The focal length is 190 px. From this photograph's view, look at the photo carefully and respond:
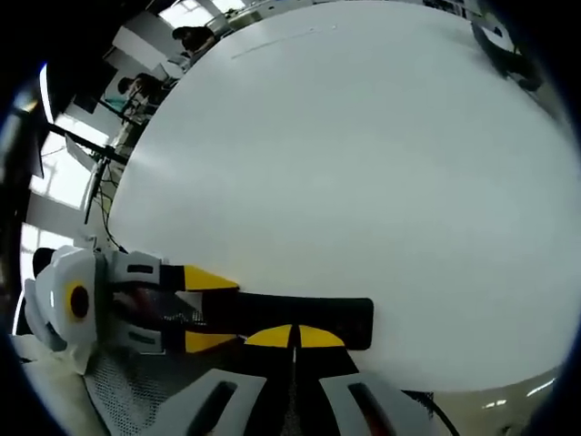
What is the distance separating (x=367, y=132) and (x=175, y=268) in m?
0.205

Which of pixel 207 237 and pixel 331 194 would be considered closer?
pixel 331 194

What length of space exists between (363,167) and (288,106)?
0.422ft

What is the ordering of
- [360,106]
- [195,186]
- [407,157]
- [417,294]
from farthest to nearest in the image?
1. [195,186]
2. [360,106]
3. [407,157]
4. [417,294]

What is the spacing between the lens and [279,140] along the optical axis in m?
0.193

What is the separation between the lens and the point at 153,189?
0.991 ft

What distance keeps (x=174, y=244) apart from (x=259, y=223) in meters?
0.139

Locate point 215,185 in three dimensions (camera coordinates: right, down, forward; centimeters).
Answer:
(-9.0, -4.0, 21.5)

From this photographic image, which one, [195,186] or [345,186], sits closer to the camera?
[345,186]

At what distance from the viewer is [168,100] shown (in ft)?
1.749

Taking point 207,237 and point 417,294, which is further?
point 207,237

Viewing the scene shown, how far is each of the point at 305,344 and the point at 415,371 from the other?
10.0cm

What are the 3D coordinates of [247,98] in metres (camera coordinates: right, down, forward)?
(-0.066, -0.188, 0.253)

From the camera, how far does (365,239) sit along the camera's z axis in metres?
0.131

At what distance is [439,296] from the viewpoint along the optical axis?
95 mm

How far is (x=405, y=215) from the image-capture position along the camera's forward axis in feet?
0.404

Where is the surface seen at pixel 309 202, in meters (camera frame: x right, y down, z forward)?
(0.016, -0.013, 0.158)

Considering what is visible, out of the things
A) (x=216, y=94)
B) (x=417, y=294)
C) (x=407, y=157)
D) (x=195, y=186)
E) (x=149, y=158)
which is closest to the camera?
(x=417, y=294)

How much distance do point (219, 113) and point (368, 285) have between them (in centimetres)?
32.5

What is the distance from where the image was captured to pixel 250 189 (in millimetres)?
188

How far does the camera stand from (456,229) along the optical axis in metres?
0.102

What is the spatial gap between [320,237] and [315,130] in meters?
0.108

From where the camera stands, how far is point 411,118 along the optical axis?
0.140 metres
